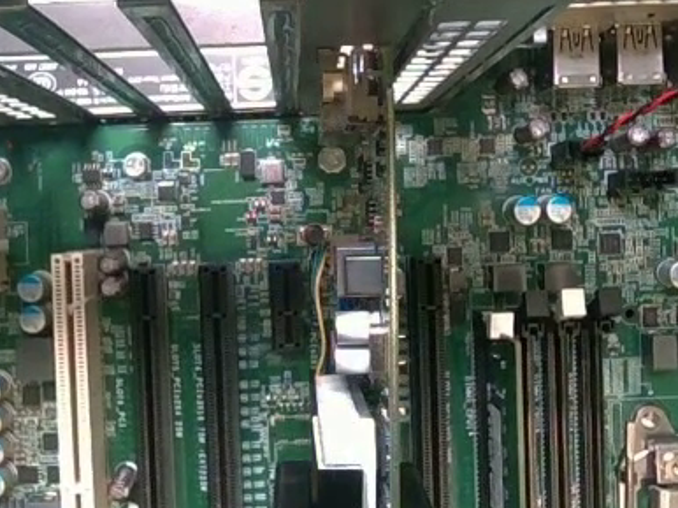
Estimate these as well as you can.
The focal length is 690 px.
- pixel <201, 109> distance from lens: 0.20 meters
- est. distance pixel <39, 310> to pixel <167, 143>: 0.06 meters
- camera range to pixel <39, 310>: 0.20 meters
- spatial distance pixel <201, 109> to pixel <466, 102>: 0.08 meters
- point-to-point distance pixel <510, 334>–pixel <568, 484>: 0.06 meters
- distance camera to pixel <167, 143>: 0.20 meters
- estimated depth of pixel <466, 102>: 0.21 meters
